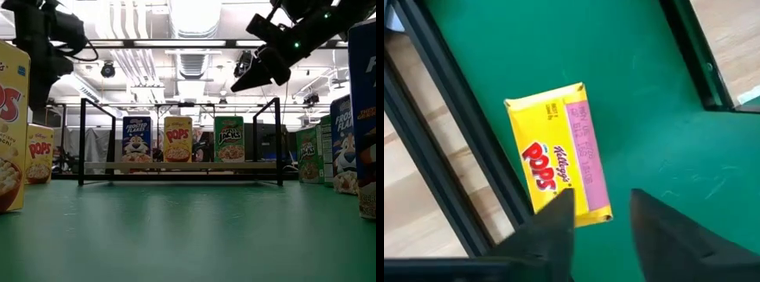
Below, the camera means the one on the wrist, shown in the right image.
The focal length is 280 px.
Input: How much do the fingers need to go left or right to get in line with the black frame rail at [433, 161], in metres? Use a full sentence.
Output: The side-to-side move that centers the gripper on the black frame rail at [433, 161] is 0.15 metres left.
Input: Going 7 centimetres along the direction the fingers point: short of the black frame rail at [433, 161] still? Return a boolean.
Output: true
